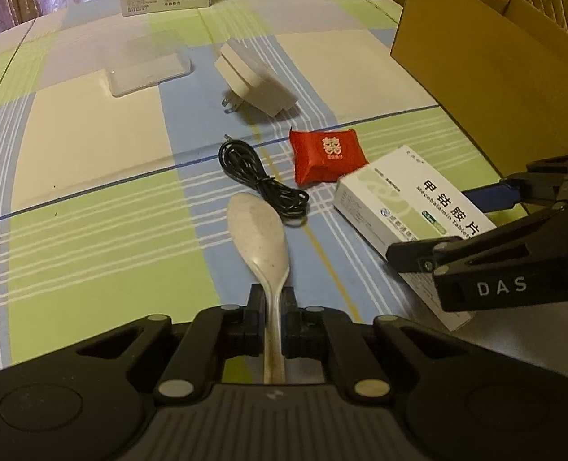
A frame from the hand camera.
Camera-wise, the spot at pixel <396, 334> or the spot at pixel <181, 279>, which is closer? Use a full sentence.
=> Between the spot at pixel <396, 334> and the spot at pixel <181, 279>, the lens is nearest to the spot at pixel <396, 334>.
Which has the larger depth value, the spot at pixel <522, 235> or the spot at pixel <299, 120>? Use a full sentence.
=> Of the spot at pixel <522, 235> and the spot at pixel <299, 120>, the camera is farther from the spot at pixel <299, 120>.
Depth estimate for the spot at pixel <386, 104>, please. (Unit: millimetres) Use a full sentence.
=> Along the camera's viewing axis, the spot at pixel <386, 104> is 304 mm out.
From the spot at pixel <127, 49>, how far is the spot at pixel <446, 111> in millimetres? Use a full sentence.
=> The spot at pixel <446, 111> lies at a distance from the spot at pixel <127, 49> of about 368 mm.
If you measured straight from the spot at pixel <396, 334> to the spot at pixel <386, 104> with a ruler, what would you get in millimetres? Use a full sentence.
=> The straight-line distance between the spot at pixel <396, 334> and the spot at pixel <386, 104> is 276 mm.
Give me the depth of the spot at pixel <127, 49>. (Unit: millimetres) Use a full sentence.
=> Measured from the camera, the spot at pixel <127, 49> is 317 mm away.
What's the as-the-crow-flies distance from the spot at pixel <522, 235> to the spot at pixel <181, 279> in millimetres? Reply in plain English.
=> Straight-line distance, the spot at pixel <522, 235> to the spot at pixel <181, 279>: 184 mm.
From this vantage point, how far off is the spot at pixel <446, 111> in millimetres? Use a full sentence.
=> The spot at pixel <446, 111> lies at roughly 314 mm from the camera.
